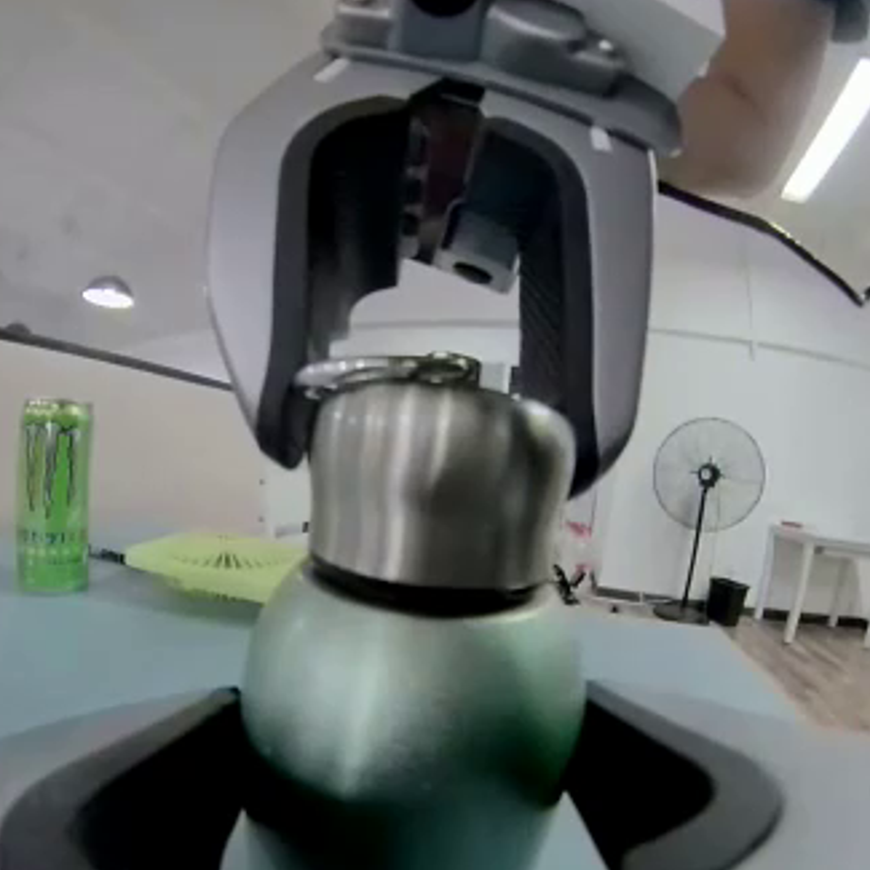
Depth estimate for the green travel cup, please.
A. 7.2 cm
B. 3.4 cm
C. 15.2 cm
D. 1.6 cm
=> A
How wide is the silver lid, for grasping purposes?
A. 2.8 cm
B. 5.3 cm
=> B
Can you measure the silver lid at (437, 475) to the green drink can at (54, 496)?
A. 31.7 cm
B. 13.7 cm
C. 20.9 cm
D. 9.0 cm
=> A
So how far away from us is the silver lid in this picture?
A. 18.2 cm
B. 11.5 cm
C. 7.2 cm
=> C
